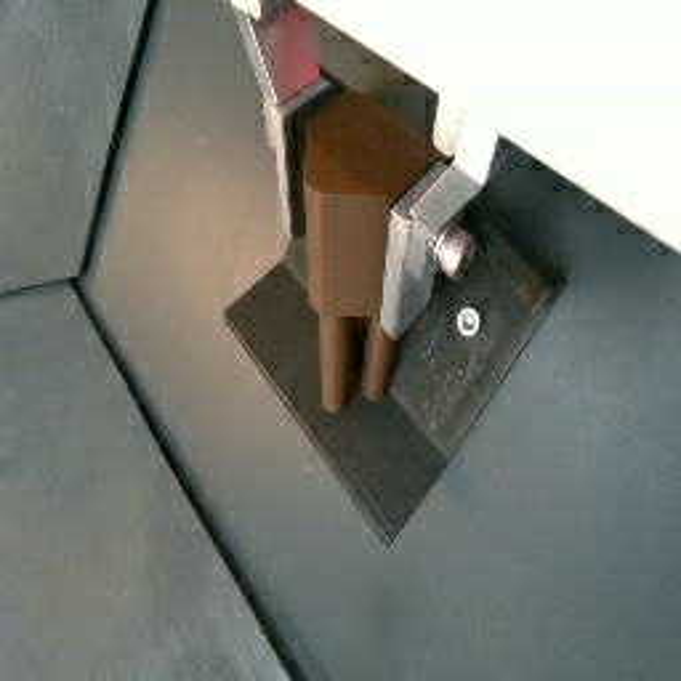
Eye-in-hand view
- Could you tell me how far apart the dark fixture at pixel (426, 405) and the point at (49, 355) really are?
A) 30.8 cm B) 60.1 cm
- A
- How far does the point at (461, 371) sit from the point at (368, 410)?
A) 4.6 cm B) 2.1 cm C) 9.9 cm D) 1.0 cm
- A
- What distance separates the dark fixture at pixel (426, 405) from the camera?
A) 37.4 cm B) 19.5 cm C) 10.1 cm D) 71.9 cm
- B
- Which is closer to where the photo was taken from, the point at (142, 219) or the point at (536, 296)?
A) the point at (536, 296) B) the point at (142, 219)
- A
